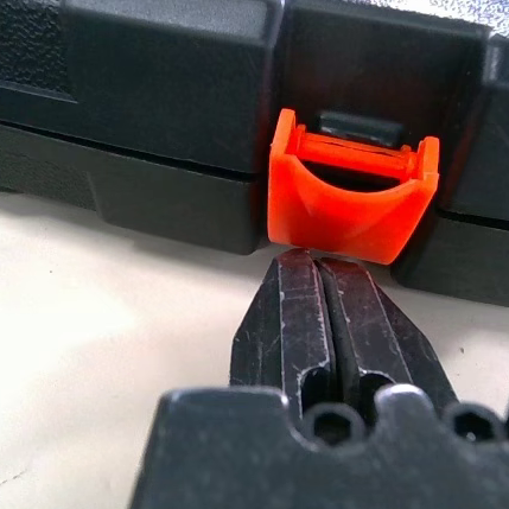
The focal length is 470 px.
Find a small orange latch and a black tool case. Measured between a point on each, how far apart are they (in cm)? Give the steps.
Small orange latch: at (313, 214), depth ~ 8.4 cm
Black tool case: at (123, 95), depth ~ 8.8 cm
Offset across the image ~ 4.2 cm
Depth offset = 8.8 - 8.4 = 0.4 cm
Total distance = sqrt(offset across the image**2 + depth offset**2) = sqrt(4.2**2 + 0.4**2) = 4.2 cm
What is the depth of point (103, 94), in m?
0.09
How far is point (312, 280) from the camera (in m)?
0.08
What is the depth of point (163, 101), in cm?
8.7
